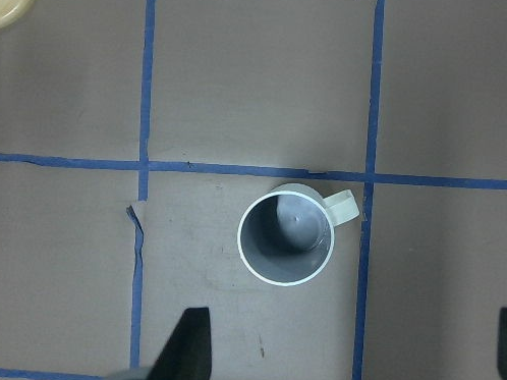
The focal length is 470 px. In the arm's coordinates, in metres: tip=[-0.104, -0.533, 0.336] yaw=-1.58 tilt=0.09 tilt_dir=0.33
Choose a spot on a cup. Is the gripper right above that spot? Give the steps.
Cup: at (285, 234)
Where the gripper would land: (336, 204)
Offset right in the image ≈ -0.054 m
Offset up in the image ≈ -0.041 m
Image right, in the arm's axes = (cos(yaw), sin(yaw)) = (cos(-1.58), sin(-1.58)) = (-0.009, -1.000)
Image up, in the arm's axes = (-sin(yaw), cos(yaw)) = (1.000, -0.009)
Move = offset right × image right + offset up × image up = -0.054 × (-0.009, -1.000) + (-0.041) × (1.000, -0.009) = (-0.041, 0.054) m
Goal = tip + move = (-0.104, -0.533) + (-0.041, 0.054) = (-0.145, -0.479) m
Distance to move = √((-0.041)² + 0.054²) = 0.068 m
Lined up (within 0.02 m)? 0.068 ≥ 0.02, so no
